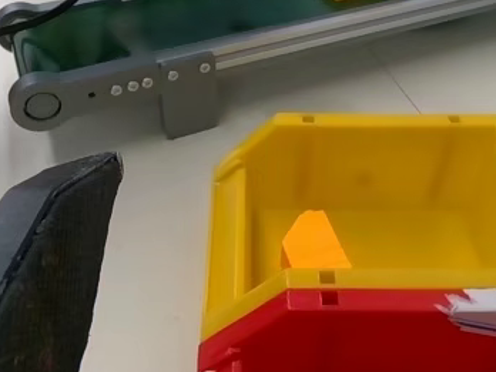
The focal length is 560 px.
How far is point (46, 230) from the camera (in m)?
0.07
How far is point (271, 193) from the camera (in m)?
0.35
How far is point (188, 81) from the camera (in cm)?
39.9
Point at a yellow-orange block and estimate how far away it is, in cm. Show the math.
Position in the image: (311, 245)
Opposite edges: (284, 240), (338, 240)
Apparent size = 338 - 284 = 54 px
Actual size ≈ 3.0 cm
Depth = focal length × actual size / apparent size = 560 × 3.0 / 54 = 31.1 cm
